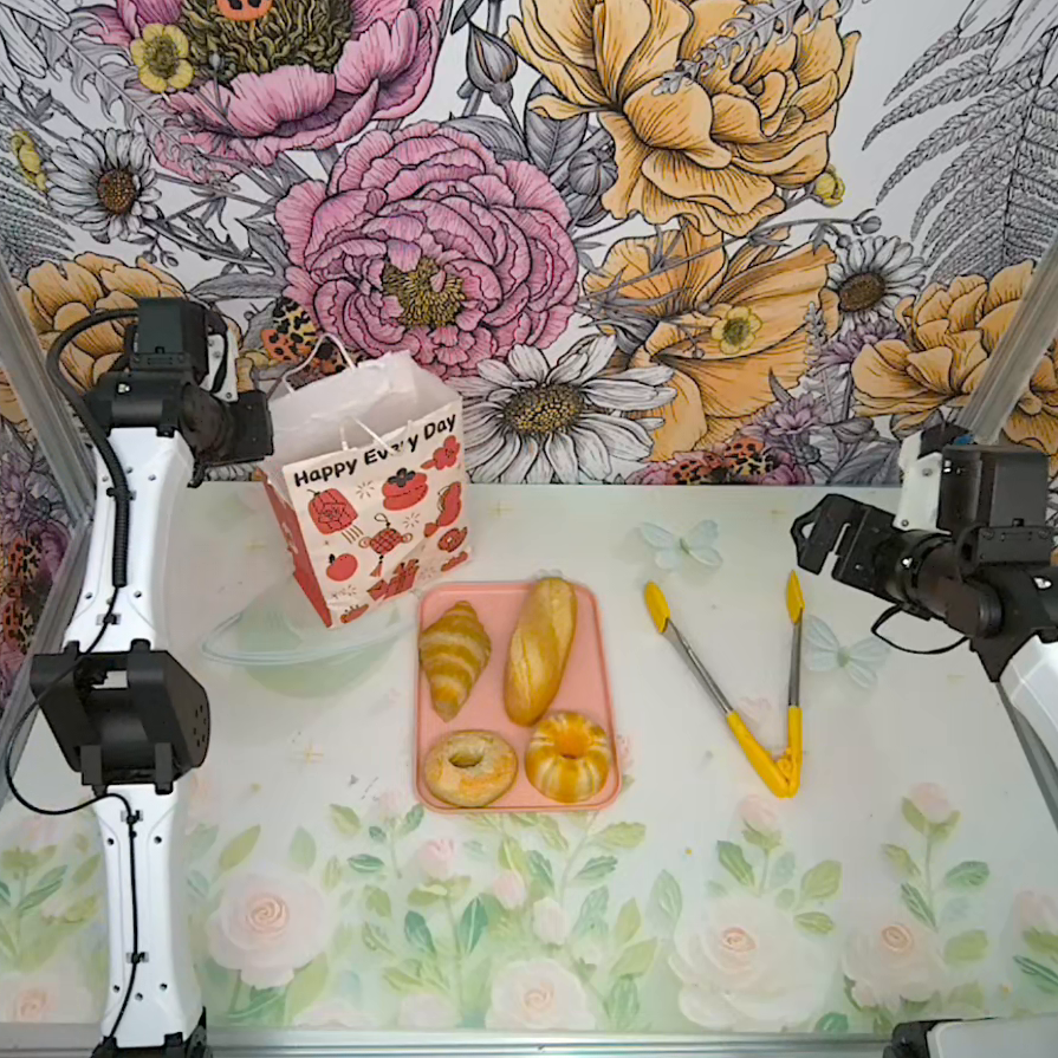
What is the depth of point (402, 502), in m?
0.998
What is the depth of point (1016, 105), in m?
0.892
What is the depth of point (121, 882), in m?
0.652
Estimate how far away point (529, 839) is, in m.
0.923
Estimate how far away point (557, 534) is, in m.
1.212
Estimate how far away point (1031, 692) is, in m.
0.533
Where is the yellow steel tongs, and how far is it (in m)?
(785, 772), 0.945 m
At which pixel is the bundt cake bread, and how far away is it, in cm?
(569, 755), 94.4 cm
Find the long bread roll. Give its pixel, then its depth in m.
(545, 624), 1.043 m
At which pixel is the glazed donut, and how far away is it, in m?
(462, 768), 0.933 m
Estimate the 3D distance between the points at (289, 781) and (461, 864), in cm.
20.8
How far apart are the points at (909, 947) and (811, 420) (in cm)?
65.6
